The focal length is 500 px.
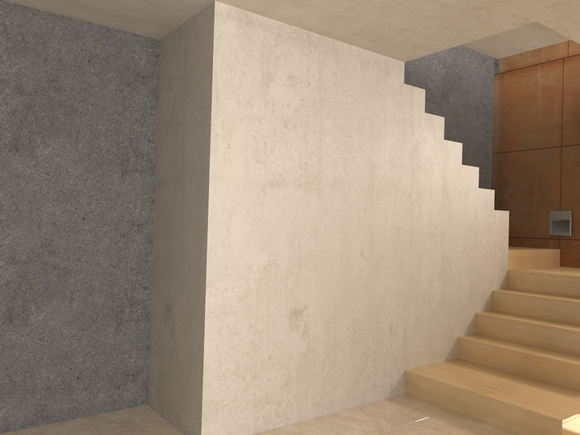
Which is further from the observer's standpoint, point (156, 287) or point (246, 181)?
point (156, 287)

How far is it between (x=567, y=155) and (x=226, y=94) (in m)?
4.01

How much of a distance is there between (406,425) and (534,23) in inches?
119

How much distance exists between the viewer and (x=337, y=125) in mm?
3376

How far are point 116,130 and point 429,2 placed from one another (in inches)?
81.3

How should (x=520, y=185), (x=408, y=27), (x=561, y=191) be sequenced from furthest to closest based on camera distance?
(x=520, y=185) → (x=561, y=191) → (x=408, y=27)

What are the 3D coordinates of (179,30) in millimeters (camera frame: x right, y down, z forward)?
(-705, -1188, 3196)

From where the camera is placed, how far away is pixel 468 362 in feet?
13.3

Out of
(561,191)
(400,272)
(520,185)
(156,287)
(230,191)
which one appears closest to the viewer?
(230,191)

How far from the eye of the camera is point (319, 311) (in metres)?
3.29

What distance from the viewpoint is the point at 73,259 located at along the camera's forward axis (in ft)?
10.3

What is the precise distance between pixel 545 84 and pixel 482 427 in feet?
12.7

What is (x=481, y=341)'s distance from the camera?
406cm

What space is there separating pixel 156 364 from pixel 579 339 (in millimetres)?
3011

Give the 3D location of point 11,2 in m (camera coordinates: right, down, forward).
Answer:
(-1.62, -1.25, 2.92)

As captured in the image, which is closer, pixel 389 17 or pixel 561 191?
pixel 389 17

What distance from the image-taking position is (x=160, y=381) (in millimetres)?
3257

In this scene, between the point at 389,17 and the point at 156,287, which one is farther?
the point at 156,287

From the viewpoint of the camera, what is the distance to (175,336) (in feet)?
10.1

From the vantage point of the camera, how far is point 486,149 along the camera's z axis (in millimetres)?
5838

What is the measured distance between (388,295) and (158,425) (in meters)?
1.79

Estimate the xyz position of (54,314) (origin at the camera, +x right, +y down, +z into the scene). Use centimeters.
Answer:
(-144, 59, 307)

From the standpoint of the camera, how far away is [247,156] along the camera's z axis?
2949 millimetres
